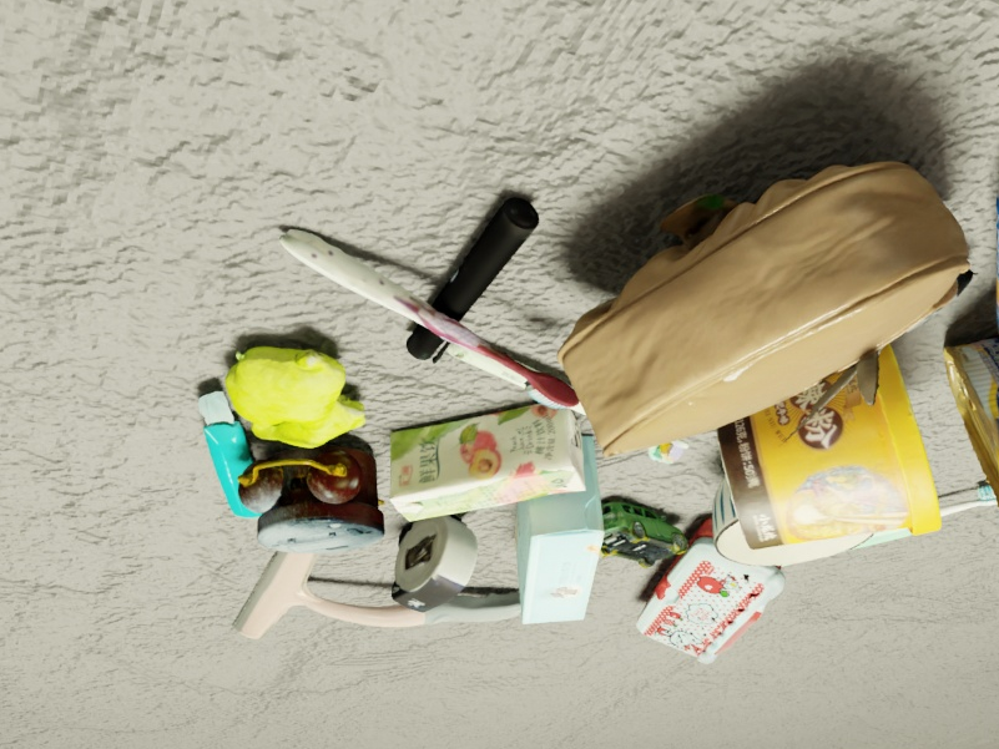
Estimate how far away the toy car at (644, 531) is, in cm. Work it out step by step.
Opposite edges: (602, 522), (688, 546)
Physical size ≈ 6.9 cm
Size in the image = √((688 - 602)² + (546 - 522)²) = 89 px
Focal length ≈ 1140 px
Depth = focal length · physical size / size in the image = 1140 · 6.9 / 89 = 88.4 cm
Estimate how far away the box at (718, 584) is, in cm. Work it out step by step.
Opposite edges: (710, 526), (636, 627)
Physical size ≈ 10.7 cm
Size in the image = √((710 - 636)² + (627 - 526)²) = 125 px
Depth = focal length · physical size / size in the image = 1140 · 10.7 / 125 = 97.6 cm
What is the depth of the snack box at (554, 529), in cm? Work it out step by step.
Opposite edges: (582, 437), (588, 602)
Physical size ≈ 12.1 cm
Size in the image = √((588 - 582)² + (602 - 437)²) = 165 px
Depth = focal length · physical size / size in the image = 1140 · 12.1 / 165 = 83.6 cm
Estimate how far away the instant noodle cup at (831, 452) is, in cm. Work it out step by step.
Opposite edges: (732, 496), (921, 436)
Physical size ≈ 12.2 cm
Size in the image = √((921 - 732)² + (496 - 436)²) = 198 px
Depth = focal length · physical size / size in the image = 1140 · 12.2 / 198 = 70.2 cm
